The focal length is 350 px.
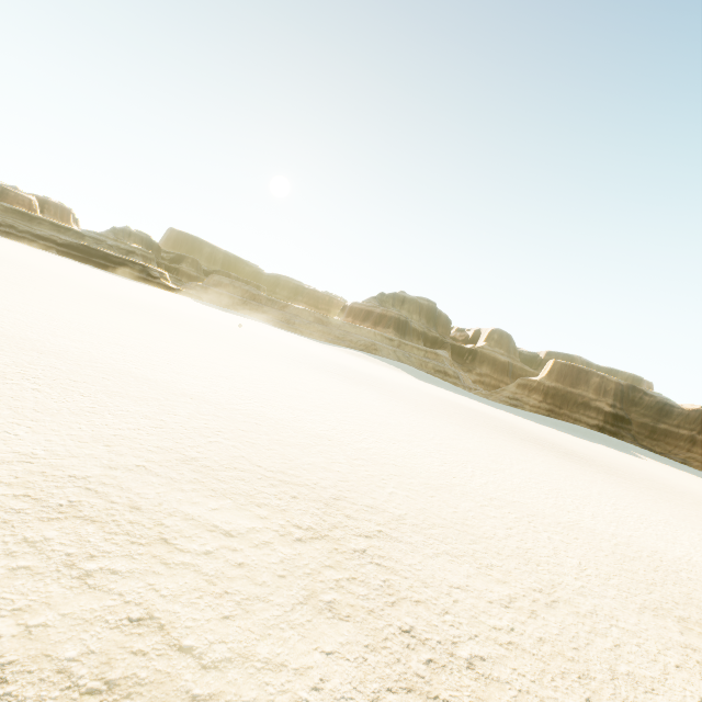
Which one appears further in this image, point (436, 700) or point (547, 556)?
point (547, 556)

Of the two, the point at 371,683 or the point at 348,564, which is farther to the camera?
the point at 348,564

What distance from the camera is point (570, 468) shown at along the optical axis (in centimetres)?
1923

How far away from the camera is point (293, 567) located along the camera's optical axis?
4.02 meters

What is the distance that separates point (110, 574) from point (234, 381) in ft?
32.4

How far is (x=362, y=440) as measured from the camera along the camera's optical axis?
1055 cm

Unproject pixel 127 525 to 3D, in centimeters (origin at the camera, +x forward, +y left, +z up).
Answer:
(380, 242, -189)

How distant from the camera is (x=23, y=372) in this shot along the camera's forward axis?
23.1ft

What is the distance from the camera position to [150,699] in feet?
7.59

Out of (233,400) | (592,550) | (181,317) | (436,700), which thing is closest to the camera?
(436,700)

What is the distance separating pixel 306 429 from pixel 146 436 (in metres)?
4.38

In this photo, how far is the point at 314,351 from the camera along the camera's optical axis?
4866cm

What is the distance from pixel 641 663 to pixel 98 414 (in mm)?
8847

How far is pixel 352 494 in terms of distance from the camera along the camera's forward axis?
257 inches

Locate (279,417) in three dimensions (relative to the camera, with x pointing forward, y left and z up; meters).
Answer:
(10.01, 2.05, -1.89)

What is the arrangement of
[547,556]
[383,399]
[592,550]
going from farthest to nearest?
[383,399], [592,550], [547,556]

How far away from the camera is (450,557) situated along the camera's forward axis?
5422 mm

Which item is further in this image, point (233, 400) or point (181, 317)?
point (181, 317)

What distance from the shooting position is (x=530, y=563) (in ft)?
20.2

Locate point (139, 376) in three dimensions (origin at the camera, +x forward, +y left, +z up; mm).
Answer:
(9383, 5644, -689)

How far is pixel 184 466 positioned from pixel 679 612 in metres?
8.88

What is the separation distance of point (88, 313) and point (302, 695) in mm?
19292

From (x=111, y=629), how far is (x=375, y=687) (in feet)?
7.07
